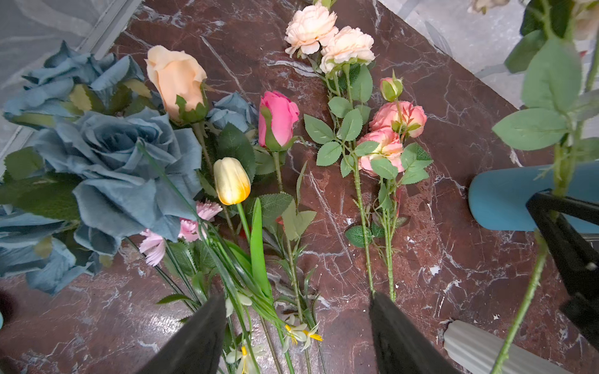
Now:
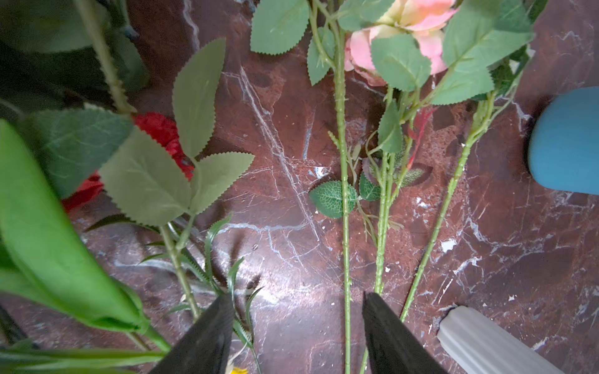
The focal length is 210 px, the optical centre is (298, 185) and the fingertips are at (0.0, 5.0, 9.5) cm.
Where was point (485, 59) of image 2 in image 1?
[420, 166]
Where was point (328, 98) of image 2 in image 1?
[351, 183]
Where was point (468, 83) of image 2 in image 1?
[417, 175]
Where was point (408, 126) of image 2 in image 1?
[393, 195]
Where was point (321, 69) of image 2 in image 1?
[347, 170]
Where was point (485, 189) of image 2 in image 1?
[450, 231]
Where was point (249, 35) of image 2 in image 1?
[315, 158]
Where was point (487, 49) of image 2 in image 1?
[419, 163]
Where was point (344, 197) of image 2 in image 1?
[365, 234]
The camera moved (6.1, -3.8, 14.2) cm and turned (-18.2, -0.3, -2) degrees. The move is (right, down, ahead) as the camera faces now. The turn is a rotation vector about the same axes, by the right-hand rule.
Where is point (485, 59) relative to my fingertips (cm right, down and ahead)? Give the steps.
Same point in image 1: (420, 166)
Lens distortion: small
Corrected for the turn = (420, 166) rotated by (18.2, 0.3, 2) degrees = (433, 99)
Disparity in x = 433 - 485 = -52 px
Pixels from centre = 433 - 298 = 135 px
Depth = (focal length * move right - pixels from centre * move ahead) / disparity = (210 * 6.1 - 135 * 14.2) / (-52) = (1281 - 1917) / (-52) = -636 / (-52) = 12.2 cm
Right of the camera ≈ 10.9 cm
Down from the camera ≈ -6.9 cm
Offset = (right, down, depth) - fingertips = (10.9, -6.9, 12.2) - (0.0, 5.0, 9.5) = (10.9, -11.9, 2.7) cm
Would closing now pinch that exact spot? no
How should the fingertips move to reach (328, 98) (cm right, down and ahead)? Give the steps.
Same point in image 1: (351, 183)
Lens distortion: small
Corrected for the turn = (351, 183) rotated by (18.2, 0.3, 2) degrees = (356, 116)
Disparity in x = 356 - 328 = 28 px
Pixels from centre = 356 - 298 = 58 px
Depth = (focal length * move right - pixels from centre * move ahead) / disparity = (210 * 6.1 - 58 * 14.2) / 28 = (1281 - 823.6) / 28 = 457.4 / 28 = 16.3 cm
Right of the camera ≈ 2.4 cm
Down from the camera ≈ -6.4 cm
Offset = (right, down, depth) - fingertips = (2.4, -6.4, 16.3) - (0.0, 5.0, 9.5) = (2.4, -11.4, 6.8) cm
Would closing now pinch that exact spot? no
